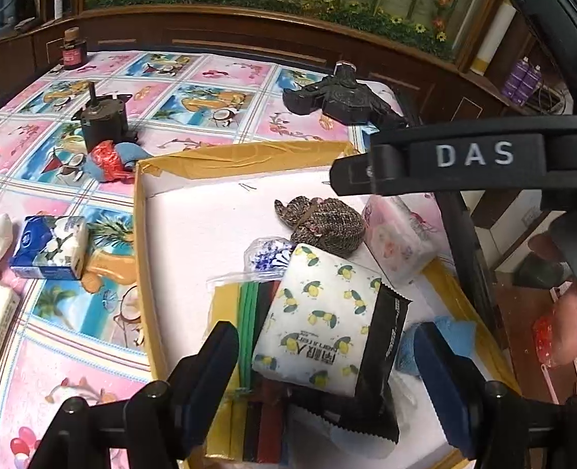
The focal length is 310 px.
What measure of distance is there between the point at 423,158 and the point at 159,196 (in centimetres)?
26.5

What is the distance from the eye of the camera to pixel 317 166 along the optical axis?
34.5 centimetres

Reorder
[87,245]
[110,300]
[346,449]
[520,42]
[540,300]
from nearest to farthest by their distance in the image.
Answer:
[346,449] → [110,300] → [87,245] → [540,300] → [520,42]

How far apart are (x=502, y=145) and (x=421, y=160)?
25 millimetres

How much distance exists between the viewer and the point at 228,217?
11.31 inches

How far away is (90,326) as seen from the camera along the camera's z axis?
200 millimetres

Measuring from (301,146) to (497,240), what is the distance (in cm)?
161.8

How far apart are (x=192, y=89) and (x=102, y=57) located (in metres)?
0.313

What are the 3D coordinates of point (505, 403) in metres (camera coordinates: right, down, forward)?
(0.055, 0.044, 0.058)

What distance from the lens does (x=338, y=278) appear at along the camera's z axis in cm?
16.8

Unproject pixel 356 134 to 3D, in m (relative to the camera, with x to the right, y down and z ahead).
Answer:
(0.098, -0.149, 0.438)

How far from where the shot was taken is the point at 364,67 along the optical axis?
112.3 cm

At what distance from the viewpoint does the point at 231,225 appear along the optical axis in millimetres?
282

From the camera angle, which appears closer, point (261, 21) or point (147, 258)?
point (147, 258)

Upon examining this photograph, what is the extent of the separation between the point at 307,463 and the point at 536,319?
1.006 metres

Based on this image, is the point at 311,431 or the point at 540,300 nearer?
the point at 311,431

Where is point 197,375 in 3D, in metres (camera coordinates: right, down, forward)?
(-0.028, 0.042, 0.085)

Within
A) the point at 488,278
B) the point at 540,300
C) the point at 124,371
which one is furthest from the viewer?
the point at 540,300

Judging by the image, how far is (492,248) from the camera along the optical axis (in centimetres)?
147.0

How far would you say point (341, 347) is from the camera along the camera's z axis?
14.8 cm

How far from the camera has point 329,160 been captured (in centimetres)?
34.5

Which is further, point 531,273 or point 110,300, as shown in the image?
point 531,273

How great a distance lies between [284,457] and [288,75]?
0.582 meters
